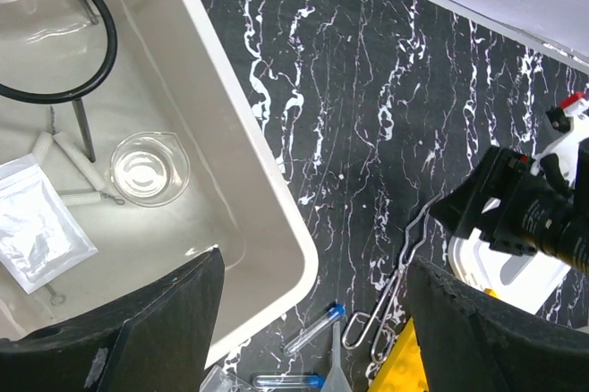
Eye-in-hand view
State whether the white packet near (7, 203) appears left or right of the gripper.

Left.

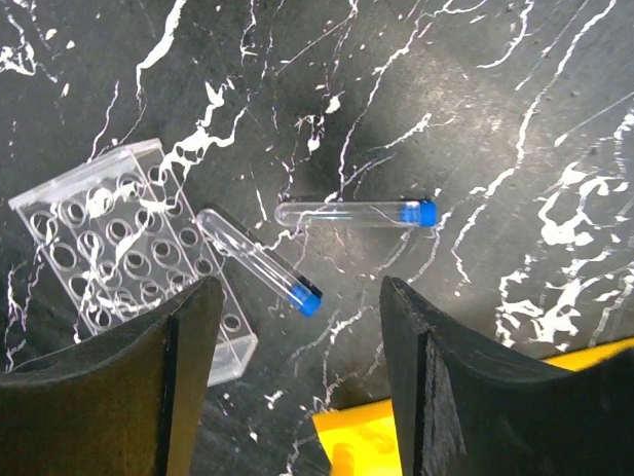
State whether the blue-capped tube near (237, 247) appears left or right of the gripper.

Left.

